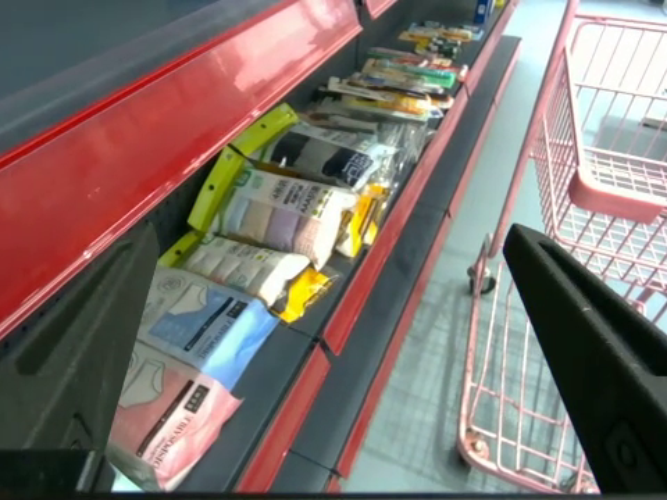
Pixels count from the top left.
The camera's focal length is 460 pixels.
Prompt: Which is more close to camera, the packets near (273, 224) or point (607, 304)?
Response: point (607, 304)

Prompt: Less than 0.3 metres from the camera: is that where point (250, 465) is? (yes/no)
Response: no

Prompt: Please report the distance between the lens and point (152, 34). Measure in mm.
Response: 185 millimetres

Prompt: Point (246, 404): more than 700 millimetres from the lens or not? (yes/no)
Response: no

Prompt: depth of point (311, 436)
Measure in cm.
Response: 89.5 centimetres

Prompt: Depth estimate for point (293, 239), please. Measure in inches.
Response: 26.4 inches

